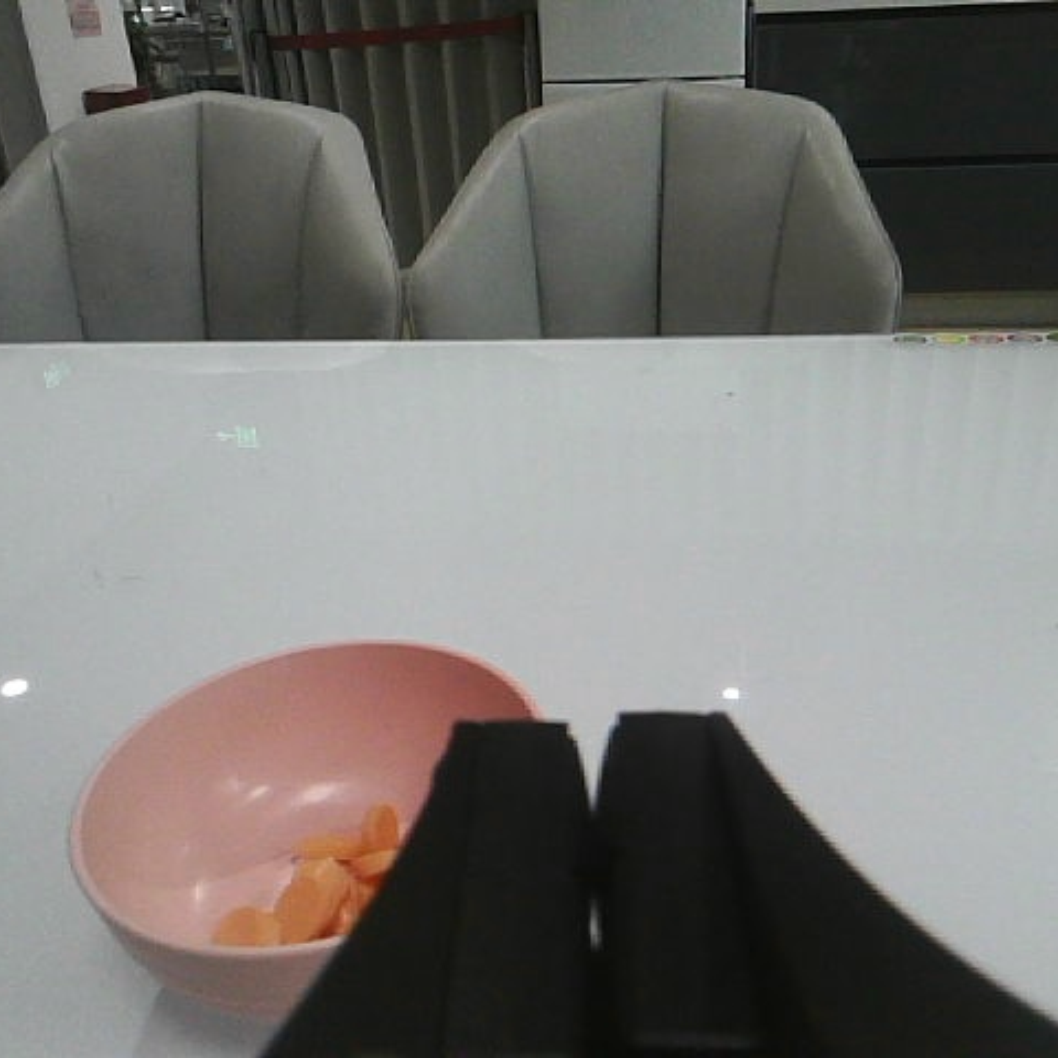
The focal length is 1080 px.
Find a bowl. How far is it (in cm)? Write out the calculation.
Pixel: (272, 754)
Opposite edges: (135, 957), (397, 642)
Size in pixels = √((397 - 135)² + (957 - 642)²) = 410 px
Actual size ≈ 13.4 cm
Depth = focal length × actual size / size in pixels = 1080 × 13.4 / 410 = 35.3 cm
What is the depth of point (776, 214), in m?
1.048
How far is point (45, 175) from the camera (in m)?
1.108
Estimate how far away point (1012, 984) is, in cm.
31.6
